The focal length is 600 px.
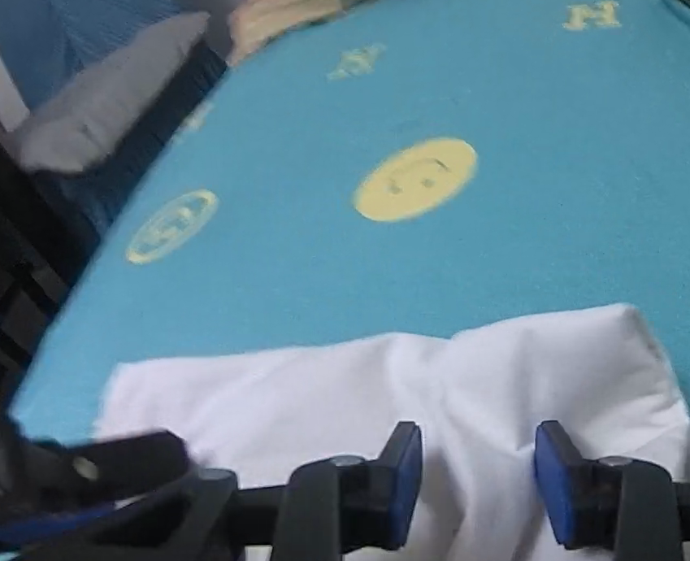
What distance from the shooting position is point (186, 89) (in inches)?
39.71

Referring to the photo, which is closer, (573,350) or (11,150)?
(573,350)

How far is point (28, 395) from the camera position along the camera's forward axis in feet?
1.252

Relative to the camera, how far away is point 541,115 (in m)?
0.319

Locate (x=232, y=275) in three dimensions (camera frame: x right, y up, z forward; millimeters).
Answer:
(-65, 3, 343)

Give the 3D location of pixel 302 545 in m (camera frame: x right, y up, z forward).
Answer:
(-0.007, -0.033, 0.072)

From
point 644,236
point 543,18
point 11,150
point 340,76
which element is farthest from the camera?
point 11,150

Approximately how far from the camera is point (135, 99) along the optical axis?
34.40 inches

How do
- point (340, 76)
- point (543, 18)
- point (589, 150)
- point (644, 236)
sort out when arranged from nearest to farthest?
point (644, 236)
point (589, 150)
point (543, 18)
point (340, 76)

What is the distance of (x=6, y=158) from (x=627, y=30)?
0.814m

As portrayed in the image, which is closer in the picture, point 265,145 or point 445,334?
point 445,334

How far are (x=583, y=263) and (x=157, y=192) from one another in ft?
1.270

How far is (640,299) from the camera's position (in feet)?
0.672

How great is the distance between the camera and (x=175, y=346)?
0.318 meters

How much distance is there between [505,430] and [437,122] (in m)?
0.259

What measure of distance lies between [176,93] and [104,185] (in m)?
0.218

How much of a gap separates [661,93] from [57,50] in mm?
1337

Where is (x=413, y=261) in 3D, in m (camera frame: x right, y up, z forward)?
(0.031, 0.009, 0.278)

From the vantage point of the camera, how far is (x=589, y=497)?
93 millimetres

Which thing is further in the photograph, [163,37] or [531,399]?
[163,37]

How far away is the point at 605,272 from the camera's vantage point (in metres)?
0.220

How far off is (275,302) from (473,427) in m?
0.177

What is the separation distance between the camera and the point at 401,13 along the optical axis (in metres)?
0.544
